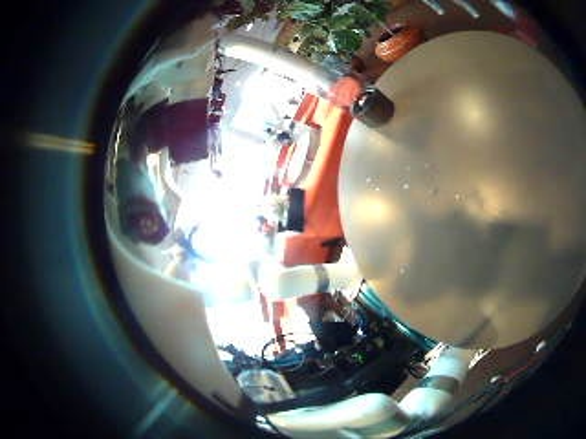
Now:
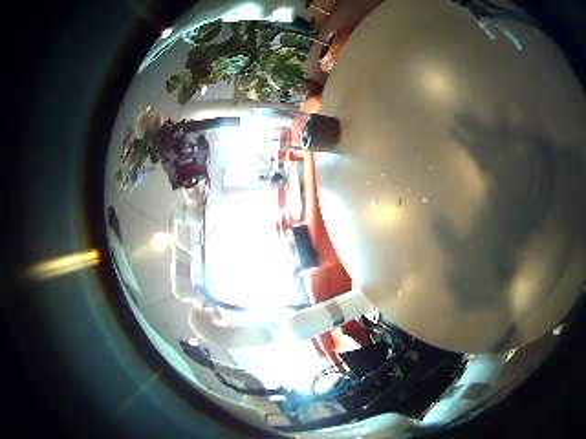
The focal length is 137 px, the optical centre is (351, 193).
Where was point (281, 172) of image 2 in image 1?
[289, 133]
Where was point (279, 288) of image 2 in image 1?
[248, 242]
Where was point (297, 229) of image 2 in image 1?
[293, 191]
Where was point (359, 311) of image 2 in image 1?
[344, 284]
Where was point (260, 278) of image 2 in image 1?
[233, 228]
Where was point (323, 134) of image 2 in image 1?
[377, 110]
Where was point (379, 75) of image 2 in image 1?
[449, 88]
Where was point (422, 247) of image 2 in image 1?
[439, 234]
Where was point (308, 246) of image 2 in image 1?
[300, 210]
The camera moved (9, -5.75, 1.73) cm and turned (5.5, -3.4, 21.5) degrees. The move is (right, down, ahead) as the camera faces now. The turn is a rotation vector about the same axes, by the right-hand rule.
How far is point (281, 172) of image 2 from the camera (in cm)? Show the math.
In image 1: (289, 133)
Lens distortion: too large to triangulate
Depth ≈ 453.8 cm
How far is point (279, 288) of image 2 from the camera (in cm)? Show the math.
In image 1: (248, 242)
Lens distortion: too large to triangulate
Depth ≈ 359.6 cm
